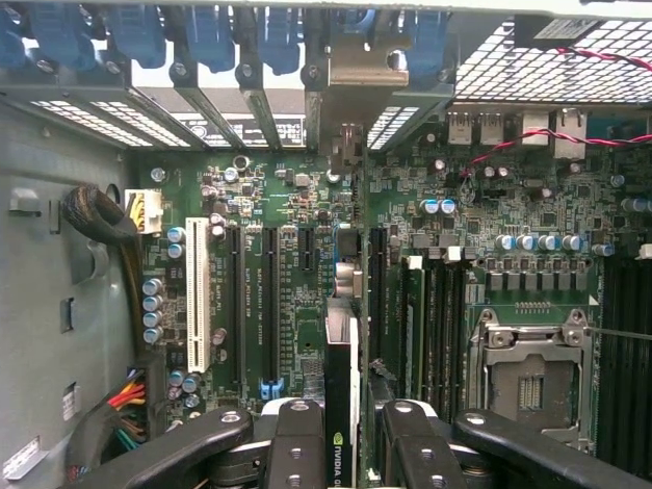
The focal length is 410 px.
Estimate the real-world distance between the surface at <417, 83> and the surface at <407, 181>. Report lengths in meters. About 0.113 meters.
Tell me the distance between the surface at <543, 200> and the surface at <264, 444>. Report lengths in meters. It's about 0.216 meters.
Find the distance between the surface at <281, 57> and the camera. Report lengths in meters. The surface at <281, 57> sits about 0.118 meters away.
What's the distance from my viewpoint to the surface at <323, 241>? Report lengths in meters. Estimated at 0.239 meters.
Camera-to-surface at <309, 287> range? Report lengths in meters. Roughly 0.240 meters from the viewpoint.
